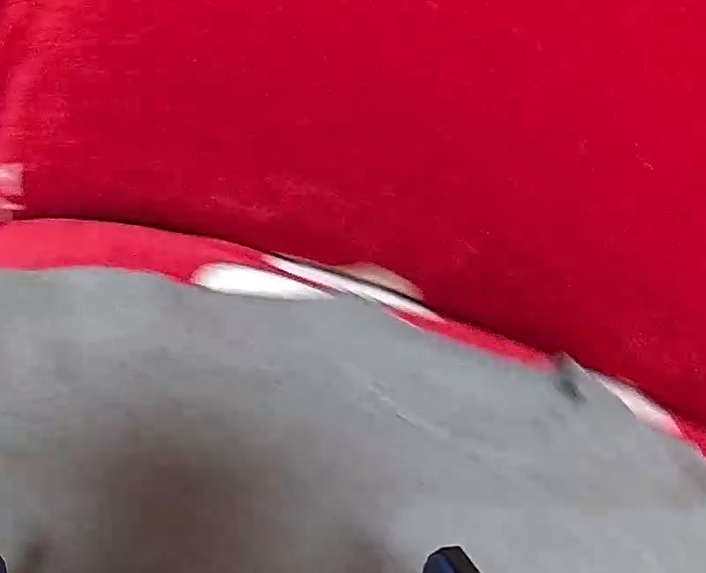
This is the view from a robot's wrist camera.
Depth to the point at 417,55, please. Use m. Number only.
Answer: 0.233
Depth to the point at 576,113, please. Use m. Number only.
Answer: 0.236
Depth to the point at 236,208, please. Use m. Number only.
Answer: 0.284
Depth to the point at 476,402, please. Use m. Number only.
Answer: 0.241
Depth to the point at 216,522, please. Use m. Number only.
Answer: 0.145
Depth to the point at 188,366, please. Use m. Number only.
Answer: 0.198
